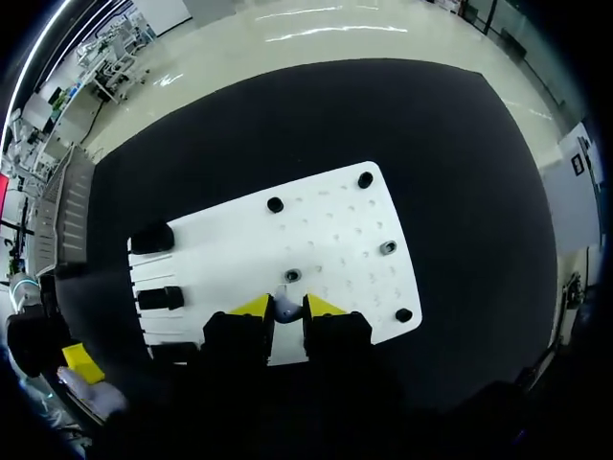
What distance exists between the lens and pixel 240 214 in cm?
18.0

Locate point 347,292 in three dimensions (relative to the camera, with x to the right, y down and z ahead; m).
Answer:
(0.042, 0.056, 0.154)

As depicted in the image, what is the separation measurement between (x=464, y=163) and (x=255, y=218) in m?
0.23

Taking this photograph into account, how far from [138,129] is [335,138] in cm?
33.3

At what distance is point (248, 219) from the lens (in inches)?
6.98

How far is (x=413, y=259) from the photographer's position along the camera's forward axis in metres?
0.15

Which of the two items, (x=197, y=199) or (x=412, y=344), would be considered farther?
(x=197, y=199)

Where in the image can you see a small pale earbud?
(284,307)

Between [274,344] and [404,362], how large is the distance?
0.12 metres

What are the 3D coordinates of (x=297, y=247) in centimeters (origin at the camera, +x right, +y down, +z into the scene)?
(0.2, 2.0, 16.7)

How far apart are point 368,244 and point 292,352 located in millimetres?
112

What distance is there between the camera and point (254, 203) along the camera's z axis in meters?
0.18

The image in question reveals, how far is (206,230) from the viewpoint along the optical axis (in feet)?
0.59

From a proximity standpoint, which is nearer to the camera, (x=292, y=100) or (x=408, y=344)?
(x=408, y=344)

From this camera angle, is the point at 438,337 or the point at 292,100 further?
the point at 292,100

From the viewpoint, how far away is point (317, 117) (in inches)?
7.69

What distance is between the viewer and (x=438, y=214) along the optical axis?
15.8cm

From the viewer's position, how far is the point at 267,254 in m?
0.17
